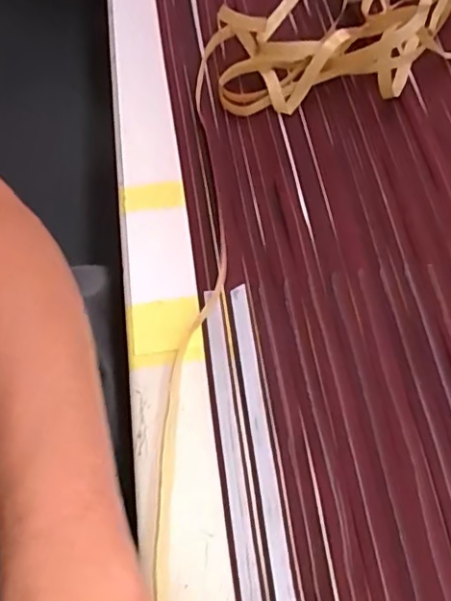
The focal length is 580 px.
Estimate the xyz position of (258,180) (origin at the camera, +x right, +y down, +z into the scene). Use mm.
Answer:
(25, -88, 431)

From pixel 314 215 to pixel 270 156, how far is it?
2.37 inches

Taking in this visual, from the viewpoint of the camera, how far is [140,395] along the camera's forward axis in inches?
13.96

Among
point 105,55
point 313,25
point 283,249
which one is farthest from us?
point 105,55

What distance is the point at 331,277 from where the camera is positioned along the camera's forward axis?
1.266 ft

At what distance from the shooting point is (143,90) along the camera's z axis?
0.583m

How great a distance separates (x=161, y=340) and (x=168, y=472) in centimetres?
8.5

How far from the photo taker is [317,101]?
1.524 ft

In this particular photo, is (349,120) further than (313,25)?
No

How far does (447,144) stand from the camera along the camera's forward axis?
42.7cm

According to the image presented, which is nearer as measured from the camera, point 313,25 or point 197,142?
point 197,142

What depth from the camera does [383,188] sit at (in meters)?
0.429

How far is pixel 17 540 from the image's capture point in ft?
0.731

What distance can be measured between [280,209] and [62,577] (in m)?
0.280

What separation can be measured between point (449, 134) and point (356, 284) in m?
0.147

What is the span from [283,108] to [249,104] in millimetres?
27

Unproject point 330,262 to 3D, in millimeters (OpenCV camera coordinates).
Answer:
(71, -26, 392)

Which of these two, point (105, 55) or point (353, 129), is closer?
point (353, 129)

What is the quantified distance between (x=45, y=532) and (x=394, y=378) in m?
0.223

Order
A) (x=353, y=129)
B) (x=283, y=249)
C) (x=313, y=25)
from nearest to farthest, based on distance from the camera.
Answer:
1. (x=283, y=249)
2. (x=353, y=129)
3. (x=313, y=25)

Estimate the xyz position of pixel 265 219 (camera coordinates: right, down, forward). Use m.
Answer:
(0.029, -0.057, 0.414)

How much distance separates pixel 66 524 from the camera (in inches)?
8.92

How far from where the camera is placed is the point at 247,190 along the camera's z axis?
42.5cm
